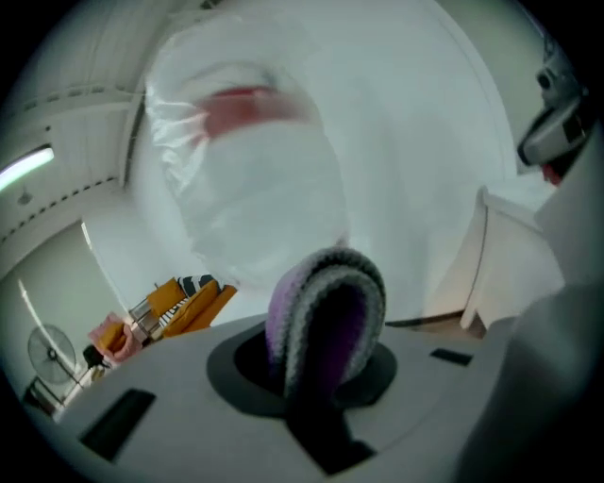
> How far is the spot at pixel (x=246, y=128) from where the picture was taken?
About 11 cm.
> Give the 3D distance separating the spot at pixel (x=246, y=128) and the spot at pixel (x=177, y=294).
Looks like 257 cm.
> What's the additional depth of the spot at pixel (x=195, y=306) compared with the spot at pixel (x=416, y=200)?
Just about 39 cm.
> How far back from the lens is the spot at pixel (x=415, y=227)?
Estimated at 48 cm.
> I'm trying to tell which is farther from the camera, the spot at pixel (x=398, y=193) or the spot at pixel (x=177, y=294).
The spot at pixel (x=177, y=294) is deeper.
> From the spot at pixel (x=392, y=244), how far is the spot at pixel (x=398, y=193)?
Close to 21 cm.
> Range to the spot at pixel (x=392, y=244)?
About 55 cm from the camera.
